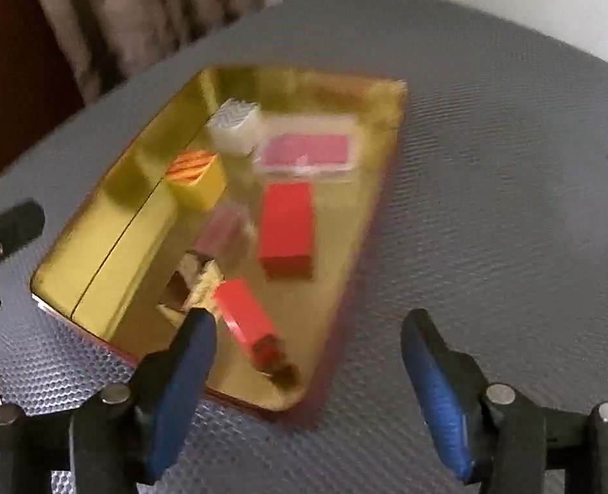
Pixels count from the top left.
Q: Tell me if the surface at <87, 230> is beyond 500 mm from the camera.
(1) Yes (2) No
A: (2)
Q: Give me the range from the camera to the surface at <568, 30>.
(1) 657 mm (2) 376 mm
A: (2)
Q: Can you tell how far the surface at <259, 111> is from the camera?
(1) 592 mm (2) 1116 mm (3) 314 mm (4) 2106 mm
A: (3)
